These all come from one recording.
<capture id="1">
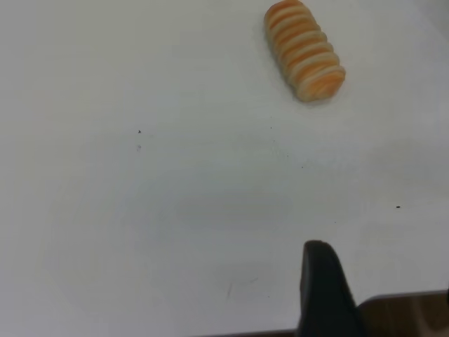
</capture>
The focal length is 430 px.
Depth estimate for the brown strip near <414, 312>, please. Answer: 16.2 inches.
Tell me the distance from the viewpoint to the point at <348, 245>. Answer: 17.4 inches.
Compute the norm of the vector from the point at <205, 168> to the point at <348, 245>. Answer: 6.9 inches.
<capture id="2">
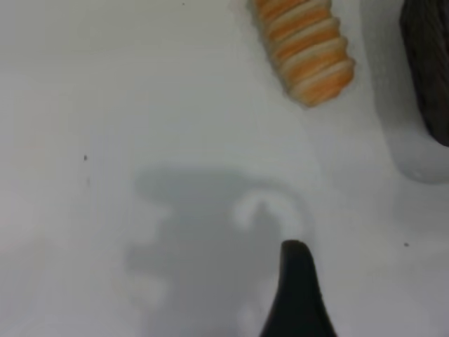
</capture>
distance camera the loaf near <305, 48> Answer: 14.3 inches.
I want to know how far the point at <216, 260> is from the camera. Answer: 15.4 inches.
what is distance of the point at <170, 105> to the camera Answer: 15.6 inches.
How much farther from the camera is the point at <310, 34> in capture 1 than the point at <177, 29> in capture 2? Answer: 4.6 inches.
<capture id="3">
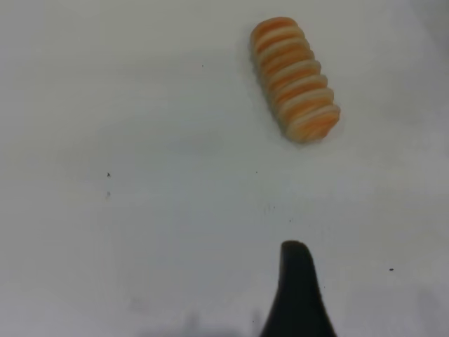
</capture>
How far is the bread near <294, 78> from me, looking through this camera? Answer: 17.8 inches.
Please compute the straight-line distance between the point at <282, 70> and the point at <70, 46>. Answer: 9.7 inches.
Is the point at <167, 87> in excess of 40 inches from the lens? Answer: No.
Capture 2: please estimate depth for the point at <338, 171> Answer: 15.8 inches.
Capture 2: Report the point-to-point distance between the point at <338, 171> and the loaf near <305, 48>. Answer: 4.6 inches.
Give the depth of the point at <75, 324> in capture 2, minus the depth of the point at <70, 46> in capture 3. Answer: -4.6 inches.
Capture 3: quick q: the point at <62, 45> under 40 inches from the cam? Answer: Yes.
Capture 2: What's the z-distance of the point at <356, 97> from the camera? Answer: 16.0 inches.
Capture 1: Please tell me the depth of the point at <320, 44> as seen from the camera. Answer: 20.1 inches.
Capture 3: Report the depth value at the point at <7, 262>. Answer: 16.3 inches.
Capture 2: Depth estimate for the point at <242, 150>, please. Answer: 15.6 inches.
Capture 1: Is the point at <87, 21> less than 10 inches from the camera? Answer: No.
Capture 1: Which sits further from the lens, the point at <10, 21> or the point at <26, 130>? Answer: The point at <10, 21>.
